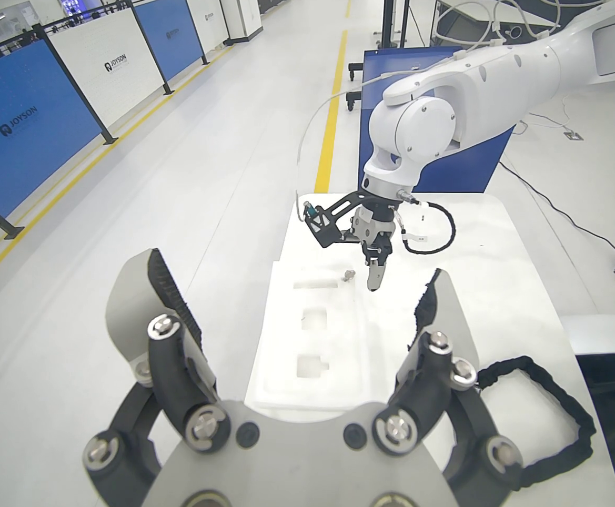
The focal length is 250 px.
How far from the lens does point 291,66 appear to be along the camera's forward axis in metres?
3.654

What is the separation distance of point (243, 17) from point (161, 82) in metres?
2.812

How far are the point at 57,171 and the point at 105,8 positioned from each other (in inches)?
75.24

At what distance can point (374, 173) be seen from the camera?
35.5cm

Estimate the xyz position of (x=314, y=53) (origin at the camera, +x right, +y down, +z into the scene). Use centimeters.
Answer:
(11.0, -318.5, 394.6)

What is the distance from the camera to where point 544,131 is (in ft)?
6.483

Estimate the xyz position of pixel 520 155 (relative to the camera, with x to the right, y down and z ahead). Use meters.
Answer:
(1.582, -0.725, 1.814)

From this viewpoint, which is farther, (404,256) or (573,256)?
(573,256)

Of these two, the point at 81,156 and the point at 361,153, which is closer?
the point at 361,153

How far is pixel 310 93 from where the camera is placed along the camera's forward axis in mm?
2912

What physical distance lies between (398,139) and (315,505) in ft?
1.132

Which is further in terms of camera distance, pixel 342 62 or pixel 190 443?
pixel 342 62

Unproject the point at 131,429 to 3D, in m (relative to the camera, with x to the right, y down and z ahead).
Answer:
(-0.052, 0.052, 0.068)

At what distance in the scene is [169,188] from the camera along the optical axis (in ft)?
6.652

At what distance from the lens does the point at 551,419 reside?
36.7 centimetres

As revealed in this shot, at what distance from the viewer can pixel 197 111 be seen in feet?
9.963

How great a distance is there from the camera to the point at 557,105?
2234mm

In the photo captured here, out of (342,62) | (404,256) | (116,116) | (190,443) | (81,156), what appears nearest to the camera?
(190,443)

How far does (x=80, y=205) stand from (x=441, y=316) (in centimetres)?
282.2

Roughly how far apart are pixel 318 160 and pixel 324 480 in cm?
212.6

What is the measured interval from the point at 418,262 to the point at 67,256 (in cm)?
219.0

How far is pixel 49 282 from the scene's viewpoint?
1.500 m

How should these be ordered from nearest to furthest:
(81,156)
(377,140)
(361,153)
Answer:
(377,140), (361,153), (81,156)
